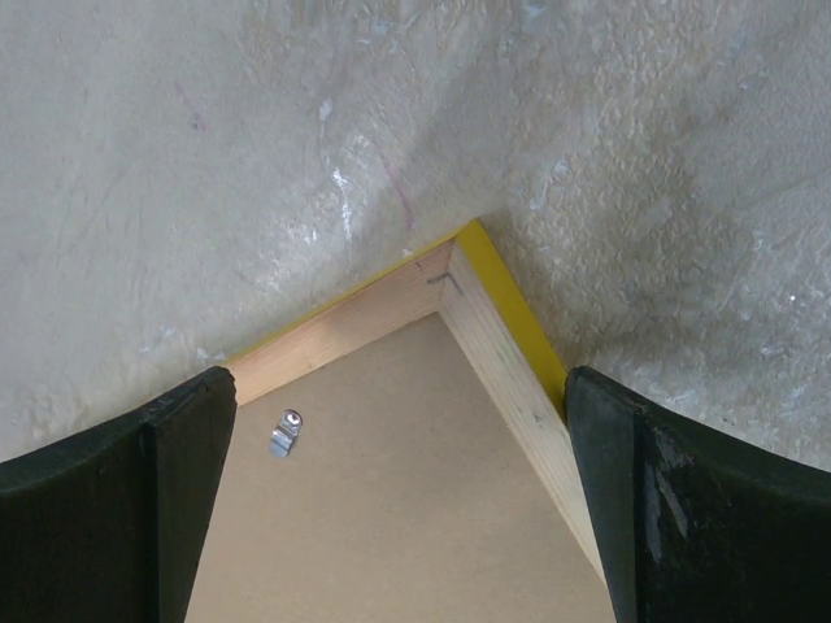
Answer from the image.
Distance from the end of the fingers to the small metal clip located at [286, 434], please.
76 millimetres.

